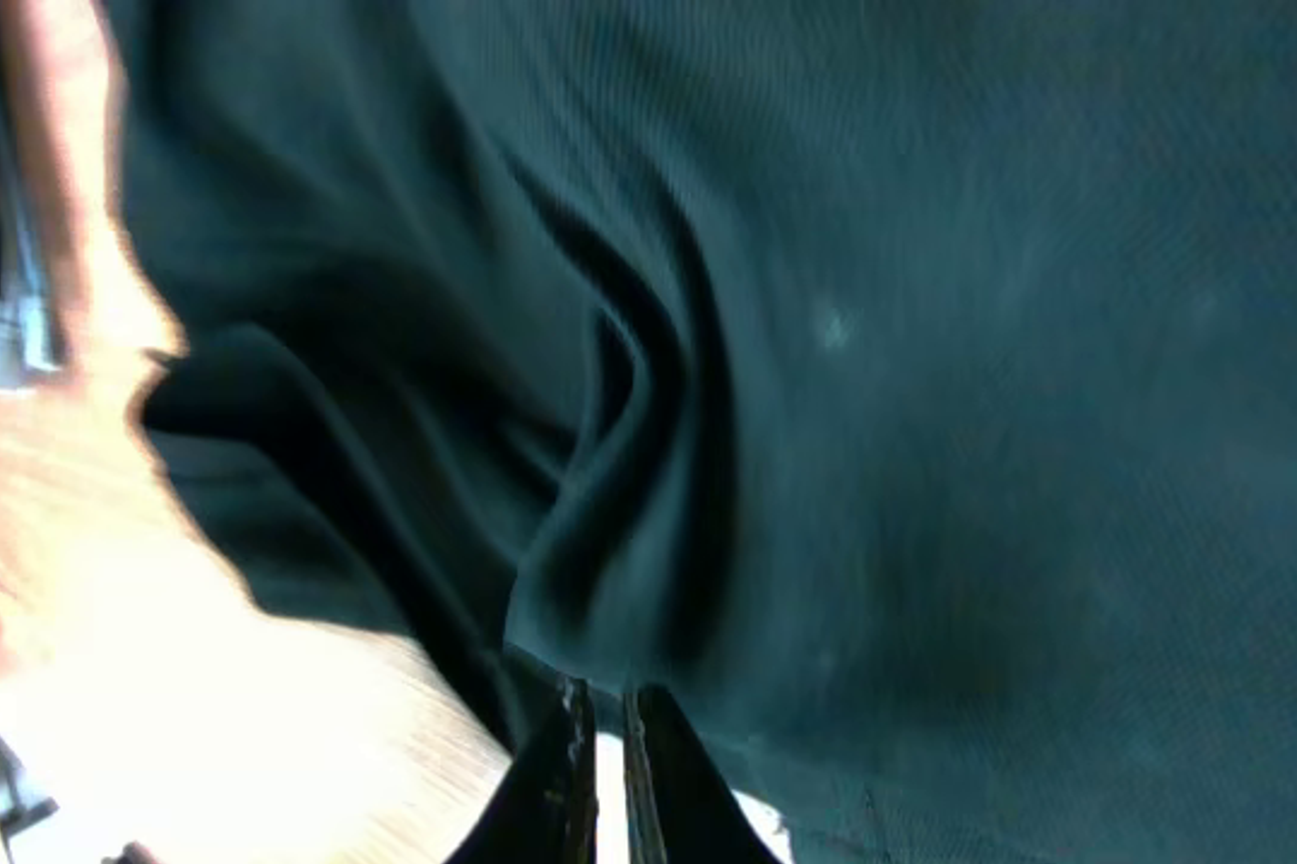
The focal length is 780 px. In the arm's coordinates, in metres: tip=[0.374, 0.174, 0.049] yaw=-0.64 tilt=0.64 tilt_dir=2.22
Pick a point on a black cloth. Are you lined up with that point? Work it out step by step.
Black cloth: pixel (790, 369)
Going straight down, the gripper lands at: (769, 594)
Offset right in the picture ≈ 0.002 m
Offset up in the picture ≈ 0.038 m
Picture right, in the arm's axes = (cos(yaw), sin(yaw)) = (cos(-0.64), sin(-0.64)) = (0.802, -0.597)
Picture up, in the arm's axes = (-sin(yaw), cos(yaw)) = (0.597, 0.802)
Move = offset right × picture right + offset up × picture up = 0.002 × (0.802, -0.597) + 0.038 × (0.597, 0.802) = (0.024, 0.029) m
Target = tip + move = (0.374, 0.174) + (0.024, 0.029) = (0.398, 0.203) m
Length of the move = √(0.024² + 0.029²) = 0.038 m
Lined up (within 0.02 m)? 0.038 ≥ 0.02, so no
